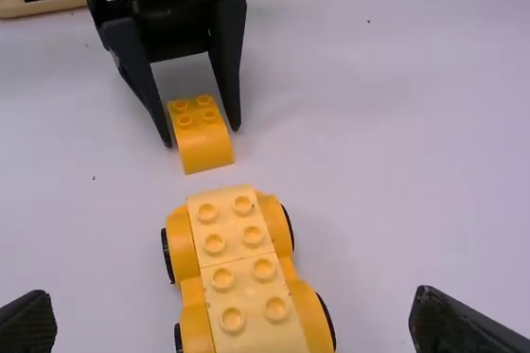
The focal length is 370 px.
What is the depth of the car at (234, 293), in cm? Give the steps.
Physical span ≈ 5.4 cm
Edge pixels: (182, 299), (310, 286)
Span in the image = sqrt((310 - 182)^2 + (299 - 286)^2) = 129 px
Depth = focal length * physical span / span in the image = 370 * 5.4 / 129 = 15.5 cm
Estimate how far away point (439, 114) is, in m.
0.261
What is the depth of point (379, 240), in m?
0.196
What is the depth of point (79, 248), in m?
0.201
